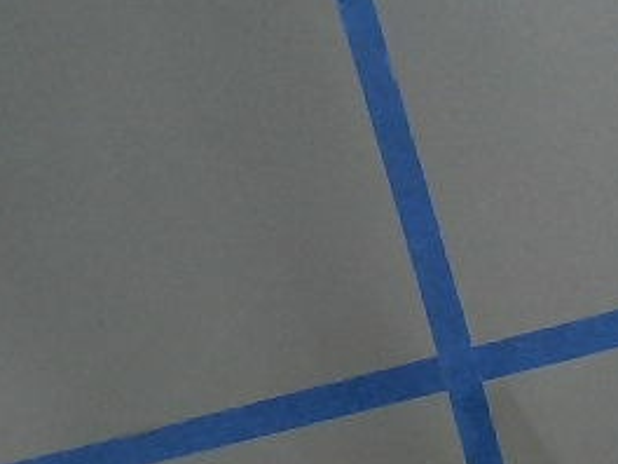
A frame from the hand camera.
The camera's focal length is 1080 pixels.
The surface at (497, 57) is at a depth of 30 cm.
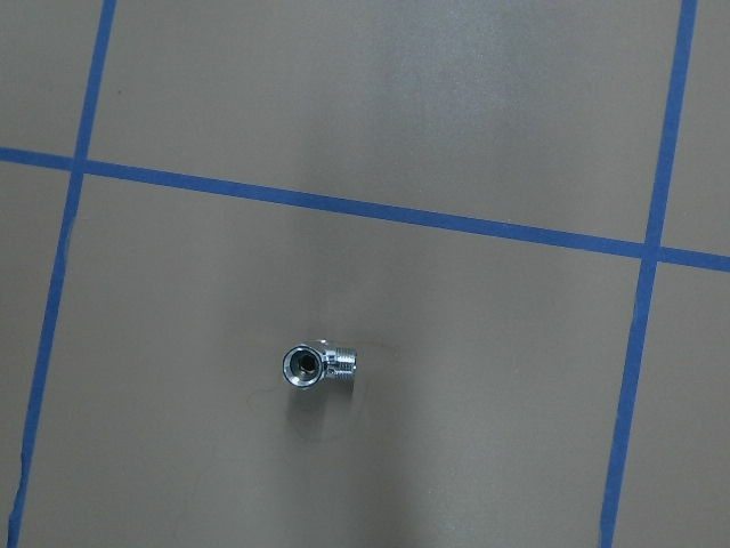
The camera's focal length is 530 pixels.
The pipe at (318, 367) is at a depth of 31 cm.
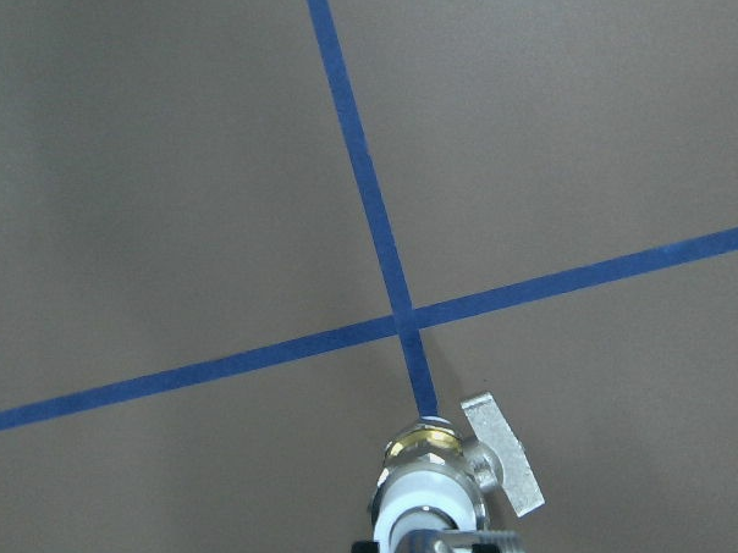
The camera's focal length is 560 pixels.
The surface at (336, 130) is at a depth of 28 cm.
